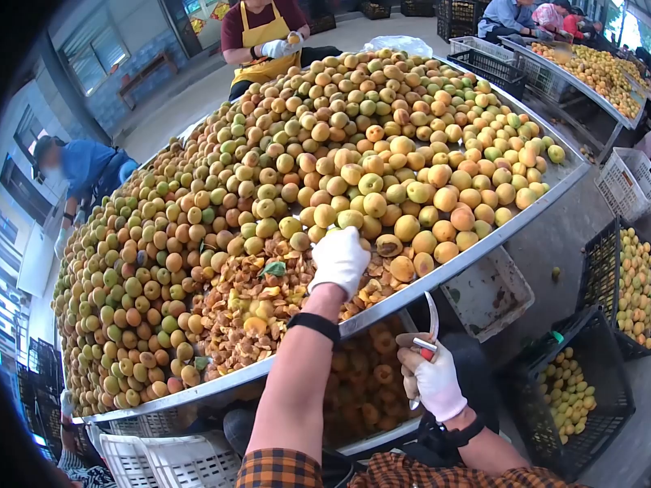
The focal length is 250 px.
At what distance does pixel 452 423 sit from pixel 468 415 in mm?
27

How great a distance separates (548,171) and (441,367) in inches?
23.58

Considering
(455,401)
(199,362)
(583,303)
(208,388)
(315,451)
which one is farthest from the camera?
(583,303)

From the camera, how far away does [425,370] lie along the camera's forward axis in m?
0.275

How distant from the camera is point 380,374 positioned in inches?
19.53

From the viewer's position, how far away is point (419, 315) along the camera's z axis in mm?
716

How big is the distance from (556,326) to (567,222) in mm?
499

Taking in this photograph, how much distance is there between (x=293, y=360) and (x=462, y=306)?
708 millimetres

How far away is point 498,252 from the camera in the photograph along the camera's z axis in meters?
0.717

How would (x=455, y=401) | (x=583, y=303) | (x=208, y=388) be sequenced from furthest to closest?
1. (x=583, y=303)
2. (x=208, y=388)
3. (x=455, y=401)

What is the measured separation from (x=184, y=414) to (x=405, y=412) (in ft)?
2.494

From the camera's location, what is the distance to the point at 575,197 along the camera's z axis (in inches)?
28.53

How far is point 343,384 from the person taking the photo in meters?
0.507

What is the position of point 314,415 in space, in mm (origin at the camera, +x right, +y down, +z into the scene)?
(-18, 181, 220)

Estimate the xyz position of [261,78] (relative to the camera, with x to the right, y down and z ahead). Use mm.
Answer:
(-343, -798, 998)

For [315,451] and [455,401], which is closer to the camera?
[315,451]

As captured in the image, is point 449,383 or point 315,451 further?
point 449,383

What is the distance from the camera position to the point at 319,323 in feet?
0.951

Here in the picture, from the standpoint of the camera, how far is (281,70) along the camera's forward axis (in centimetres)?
97.9

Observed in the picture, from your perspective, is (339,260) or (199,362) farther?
(199,362)

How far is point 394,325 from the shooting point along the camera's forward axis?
568mm

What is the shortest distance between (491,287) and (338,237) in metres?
0.666

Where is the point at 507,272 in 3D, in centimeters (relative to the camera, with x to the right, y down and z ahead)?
(62.1, 10.2, 68.9)
